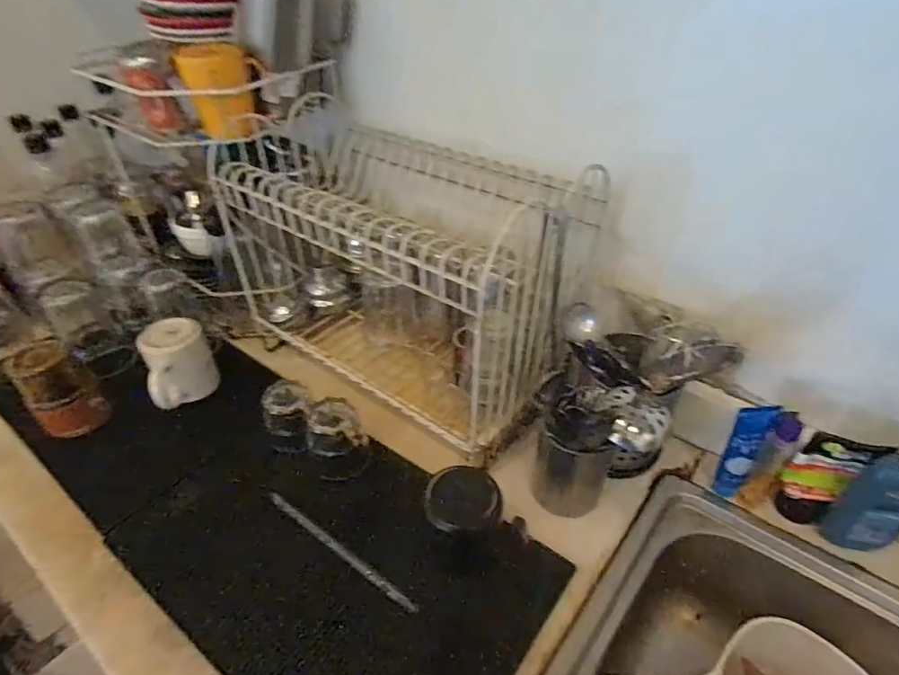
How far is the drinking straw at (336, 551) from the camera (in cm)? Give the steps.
Endpoints: (268, 493), (417, 612)
Physical size: about 20.6 cm
Size in pixels = sqrt((417 - 268)^2 + (612 - 493)^2) = 191 px
Focal length: about 500 px
Depth = focal length * physical size / size in pixels = 500 * 20.6 / 191 = 53.9 cm
